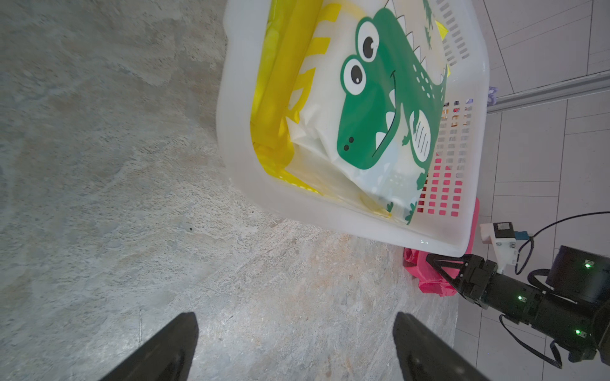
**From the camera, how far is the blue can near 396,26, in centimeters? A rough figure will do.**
I can't tell, because I don't see any blue can.

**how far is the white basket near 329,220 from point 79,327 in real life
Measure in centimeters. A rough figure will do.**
17 centimeters

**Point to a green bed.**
I don't see the green bed anywhere in the frame.

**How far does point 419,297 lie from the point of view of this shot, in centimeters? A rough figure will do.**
45 centimeters

